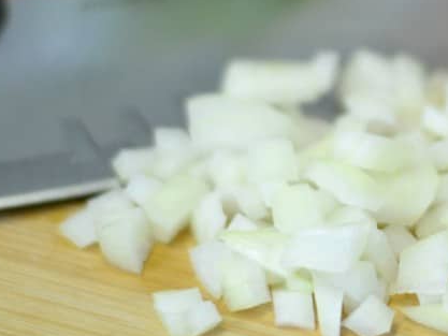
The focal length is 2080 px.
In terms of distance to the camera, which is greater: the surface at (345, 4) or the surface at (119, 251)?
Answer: the surface at (345, 4)
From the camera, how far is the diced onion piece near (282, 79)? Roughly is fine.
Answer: 38 cm
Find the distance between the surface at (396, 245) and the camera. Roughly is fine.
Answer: 35 cm
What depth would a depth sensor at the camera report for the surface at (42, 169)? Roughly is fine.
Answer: 36 cm
